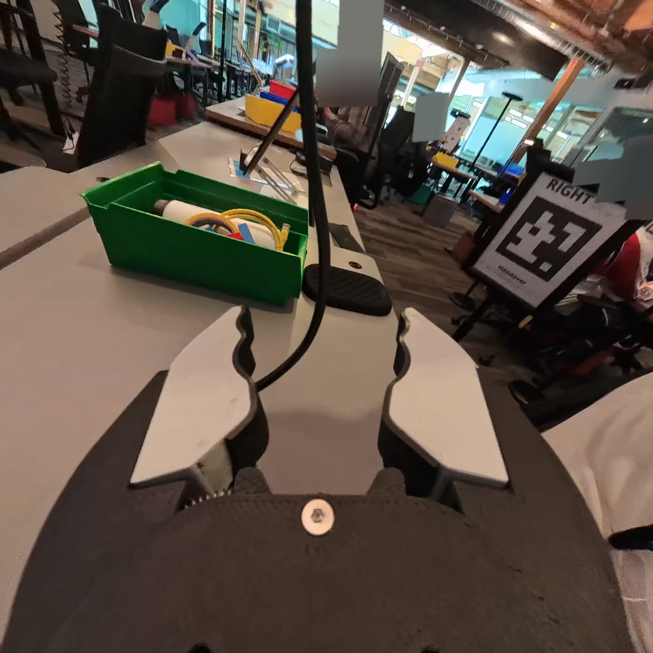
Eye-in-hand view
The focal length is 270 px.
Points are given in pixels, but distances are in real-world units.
how far apart pixel (426, 195) and pixel (448, 323) approx. 363.9cm
If I'm looking through this camera, how far away is pixel (474, 473)? approx. 6.1cm
What's the z-distance of pixel (150, 492) from the camera? approx. 5.6cm
